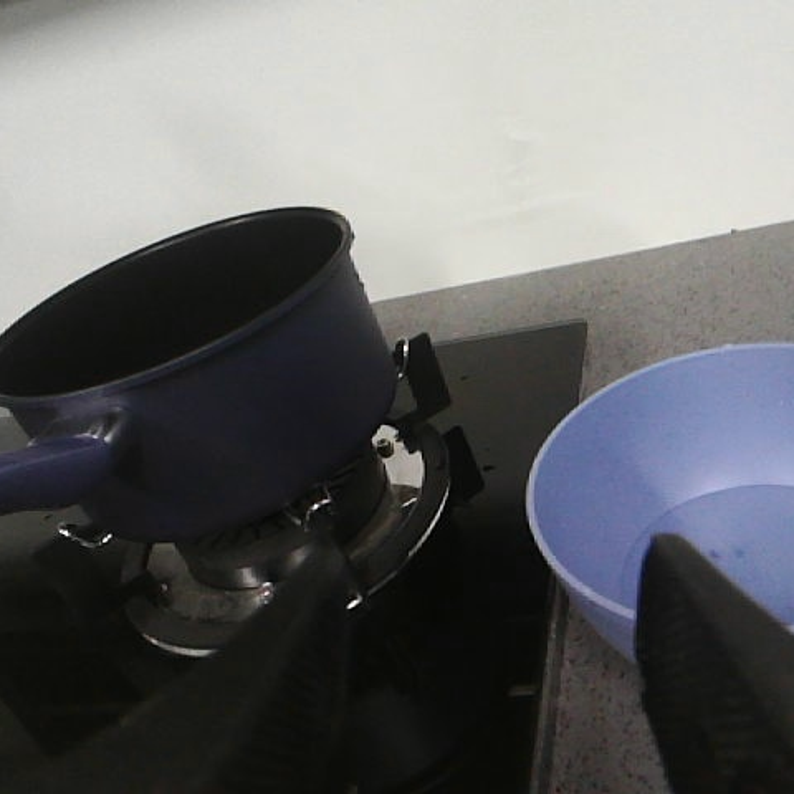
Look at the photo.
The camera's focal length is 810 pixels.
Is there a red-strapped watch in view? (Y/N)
N
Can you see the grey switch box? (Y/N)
N
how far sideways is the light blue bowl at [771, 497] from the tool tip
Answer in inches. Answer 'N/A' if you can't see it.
right by 4.5
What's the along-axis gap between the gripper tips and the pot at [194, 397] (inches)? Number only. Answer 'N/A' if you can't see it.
7.4
